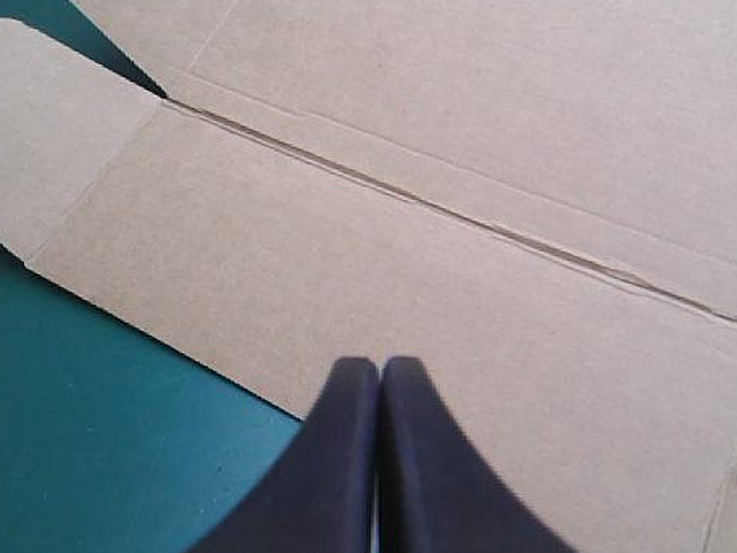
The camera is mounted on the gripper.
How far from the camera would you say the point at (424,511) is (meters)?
Estimated at 0.081 m.
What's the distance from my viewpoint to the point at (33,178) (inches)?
It's 14.1 in away.
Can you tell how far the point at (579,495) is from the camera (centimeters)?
Its depth is about 27.7 cm.
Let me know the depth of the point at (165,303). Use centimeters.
Roughly 32.9 cm.
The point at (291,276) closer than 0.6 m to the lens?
Yes.
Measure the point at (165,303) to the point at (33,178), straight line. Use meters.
The distance is about 0.092 m.
